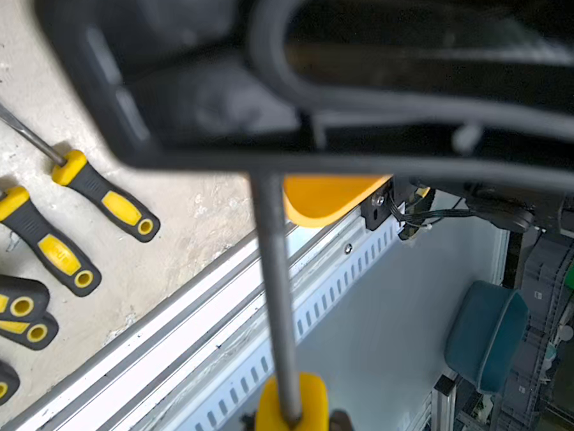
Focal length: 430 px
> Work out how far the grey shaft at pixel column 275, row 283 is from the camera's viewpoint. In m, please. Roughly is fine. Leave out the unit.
0.07
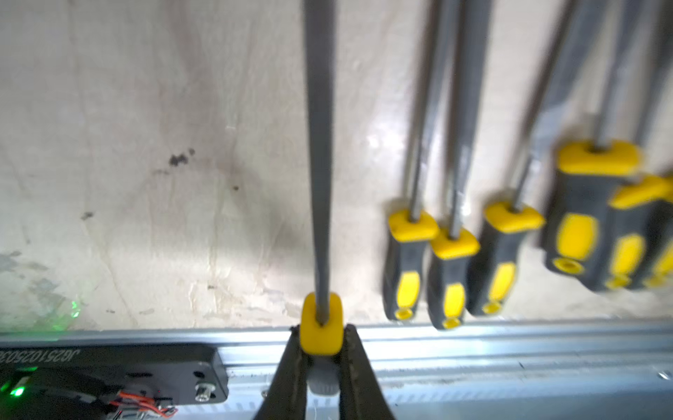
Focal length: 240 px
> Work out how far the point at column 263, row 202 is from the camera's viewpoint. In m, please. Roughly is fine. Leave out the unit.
0.09
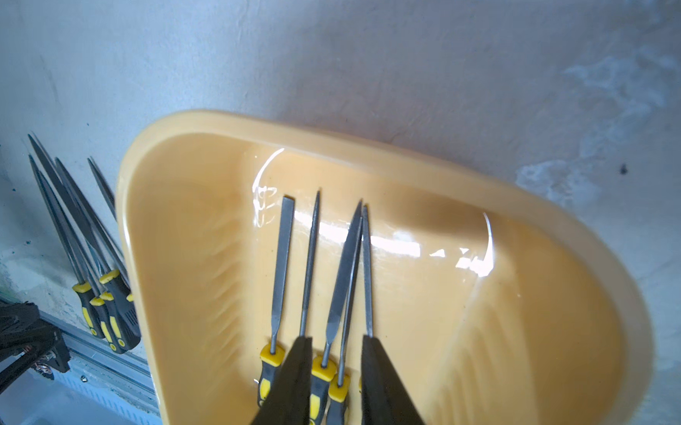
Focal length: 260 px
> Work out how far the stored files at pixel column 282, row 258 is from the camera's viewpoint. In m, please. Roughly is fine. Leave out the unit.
0.16
